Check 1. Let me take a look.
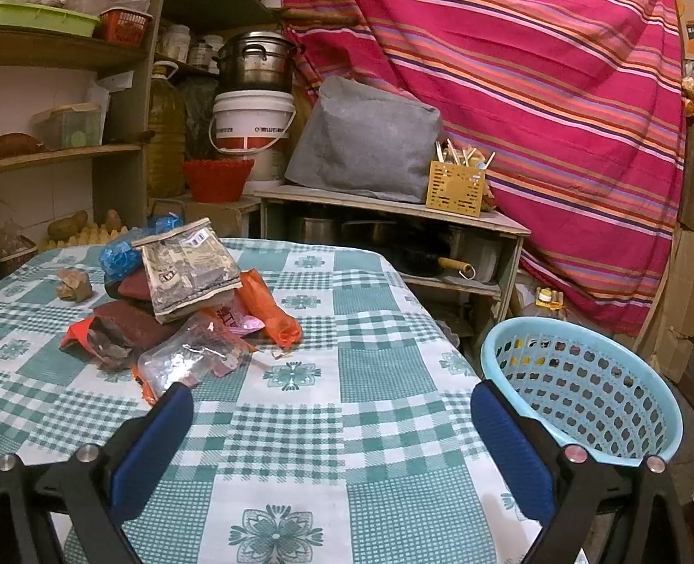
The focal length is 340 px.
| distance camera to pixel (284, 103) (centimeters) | 104.3 |
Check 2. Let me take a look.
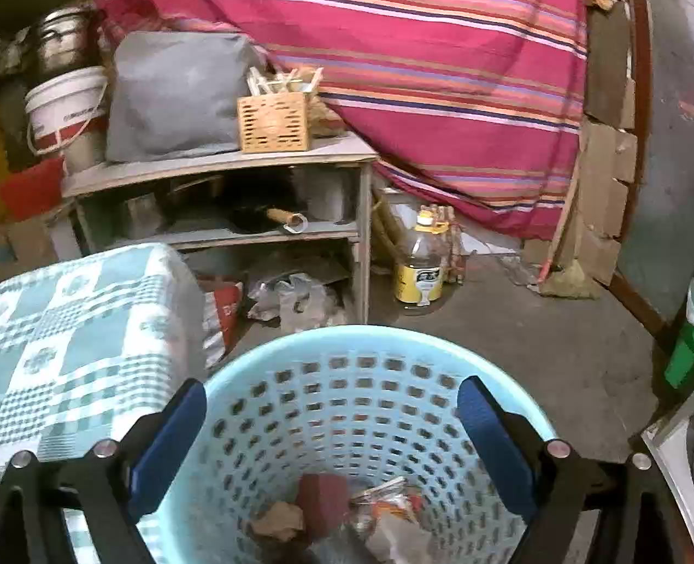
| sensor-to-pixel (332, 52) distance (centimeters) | 82.7 |
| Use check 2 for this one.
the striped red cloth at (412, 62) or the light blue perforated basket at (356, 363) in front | light blue perforated basket |
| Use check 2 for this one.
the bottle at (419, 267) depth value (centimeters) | 101.6 |
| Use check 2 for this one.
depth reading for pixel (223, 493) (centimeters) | 20.2 |
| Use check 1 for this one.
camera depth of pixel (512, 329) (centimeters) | 35.5 |
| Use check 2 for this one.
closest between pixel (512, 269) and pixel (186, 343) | pixel (186, 343) |
